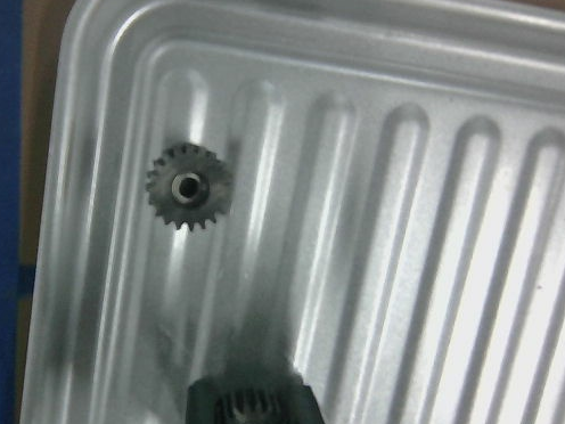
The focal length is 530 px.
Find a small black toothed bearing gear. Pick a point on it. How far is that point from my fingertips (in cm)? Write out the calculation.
Where the fingertips would meet: pixel (249, 418), depth ≈ 16.0 cm
Small black toothed bearing gear: pixel (189, 181), depth ≈ 14.6 cm
Ahead = object depth − fingertip depth = 14.6 − 16.0 = -1.4 cm
Right of the fingertips ≈ -1.8 cm
Down from the fingertips ≈ -7.0 cm
Distance = √(ahead² + right² + down²) = √((-1.4)² + (-1.8)² + (-7.0)²) = 7.4 cm
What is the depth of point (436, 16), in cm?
14.5
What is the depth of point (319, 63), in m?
0.147
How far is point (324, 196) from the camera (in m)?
0.154
